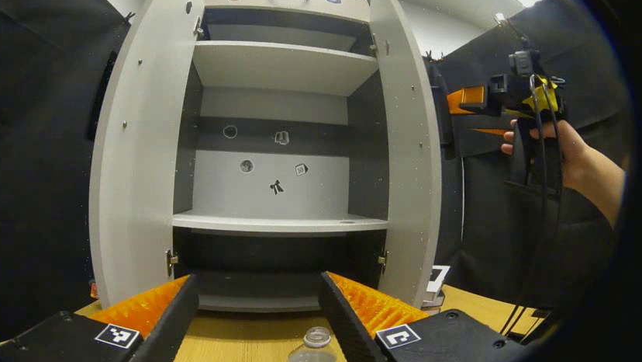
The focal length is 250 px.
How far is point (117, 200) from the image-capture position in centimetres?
18.8

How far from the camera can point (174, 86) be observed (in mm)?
342

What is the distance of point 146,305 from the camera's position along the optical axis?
8.7 cm

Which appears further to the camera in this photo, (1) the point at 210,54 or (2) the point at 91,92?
(2) the point at 91,92

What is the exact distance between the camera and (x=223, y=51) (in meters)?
0.475

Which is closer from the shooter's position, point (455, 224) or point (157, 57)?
point (157, 57)

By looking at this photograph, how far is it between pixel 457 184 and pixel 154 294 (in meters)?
1.346

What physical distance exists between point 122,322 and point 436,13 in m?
2.915

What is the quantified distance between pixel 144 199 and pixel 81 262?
0.819 metres

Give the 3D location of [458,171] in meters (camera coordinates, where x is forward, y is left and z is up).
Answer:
(1.173, -0.733, 0.045)

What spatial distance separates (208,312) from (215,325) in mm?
75

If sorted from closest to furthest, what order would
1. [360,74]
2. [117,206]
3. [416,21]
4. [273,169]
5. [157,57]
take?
[117,206] < [157,57] < [360,74] < [273,169] < [416,21]

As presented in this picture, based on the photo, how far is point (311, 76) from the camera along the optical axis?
0.639 m

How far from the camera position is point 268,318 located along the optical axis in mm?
595

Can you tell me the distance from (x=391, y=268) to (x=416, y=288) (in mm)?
106

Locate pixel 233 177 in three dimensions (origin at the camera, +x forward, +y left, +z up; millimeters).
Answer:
(691, 249, 10)

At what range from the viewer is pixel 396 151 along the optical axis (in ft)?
1.655

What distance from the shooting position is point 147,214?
27.3cm

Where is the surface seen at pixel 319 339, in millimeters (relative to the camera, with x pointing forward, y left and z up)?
(231, -10, -203)

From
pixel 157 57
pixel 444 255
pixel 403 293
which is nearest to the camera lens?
pixel 157 57

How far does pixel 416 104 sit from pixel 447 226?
100.5 centimetres

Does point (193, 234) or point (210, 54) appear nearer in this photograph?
point (210, 54)

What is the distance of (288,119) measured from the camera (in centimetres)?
73.8
